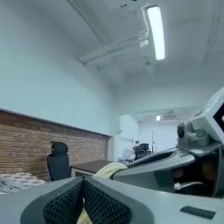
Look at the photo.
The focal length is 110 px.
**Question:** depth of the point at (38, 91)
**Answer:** 108 cm

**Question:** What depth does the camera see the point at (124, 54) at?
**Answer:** 247 cm

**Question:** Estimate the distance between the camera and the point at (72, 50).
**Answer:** 183 cm

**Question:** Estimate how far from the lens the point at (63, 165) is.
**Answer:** 111 cm

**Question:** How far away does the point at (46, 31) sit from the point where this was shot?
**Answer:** 126 cm

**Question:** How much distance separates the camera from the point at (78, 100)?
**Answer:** 182 cm

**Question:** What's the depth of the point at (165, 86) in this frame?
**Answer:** 310 cm

